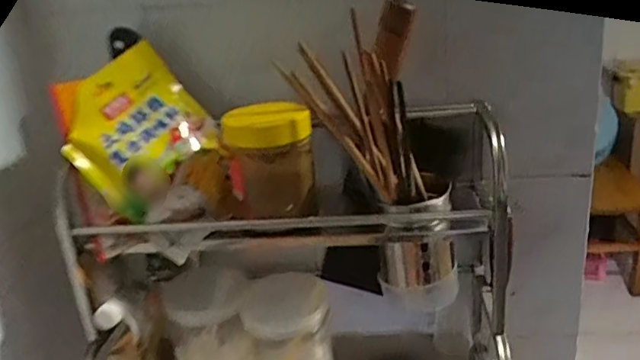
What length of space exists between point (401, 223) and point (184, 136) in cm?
22.8

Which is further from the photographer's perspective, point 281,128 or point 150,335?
point 150,335

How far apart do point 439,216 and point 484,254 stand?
0.150m

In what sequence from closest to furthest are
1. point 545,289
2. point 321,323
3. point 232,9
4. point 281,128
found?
point 281,128 < point 321,323 < point 232,9 < point 545,289

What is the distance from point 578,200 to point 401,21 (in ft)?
0.986

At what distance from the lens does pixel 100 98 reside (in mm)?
514

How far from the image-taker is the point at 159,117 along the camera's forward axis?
0.529 m

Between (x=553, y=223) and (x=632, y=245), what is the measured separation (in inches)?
87.40

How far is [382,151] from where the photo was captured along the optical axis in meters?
0.469

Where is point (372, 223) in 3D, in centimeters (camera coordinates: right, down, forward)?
(4.6, 3.8, 48.7)

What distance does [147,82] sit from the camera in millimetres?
539

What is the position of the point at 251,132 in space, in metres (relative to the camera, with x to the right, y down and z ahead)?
(-0.059, -0.041, 0.480)

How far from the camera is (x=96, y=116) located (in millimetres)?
506

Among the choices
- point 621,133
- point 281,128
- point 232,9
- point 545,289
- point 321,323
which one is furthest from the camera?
point 621,133

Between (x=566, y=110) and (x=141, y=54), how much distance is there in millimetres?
513

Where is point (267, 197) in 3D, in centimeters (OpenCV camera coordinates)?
(-4.8, 1.6, 50.9)

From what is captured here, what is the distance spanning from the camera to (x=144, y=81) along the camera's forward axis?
537 mm

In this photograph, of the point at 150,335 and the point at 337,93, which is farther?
the point at 150,335

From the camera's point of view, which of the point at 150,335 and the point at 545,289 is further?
the point at 545,289

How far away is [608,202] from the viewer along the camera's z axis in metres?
2.385

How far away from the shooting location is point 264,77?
0.610 m

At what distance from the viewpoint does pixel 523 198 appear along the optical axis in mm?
626

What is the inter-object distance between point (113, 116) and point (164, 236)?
0.398 feet
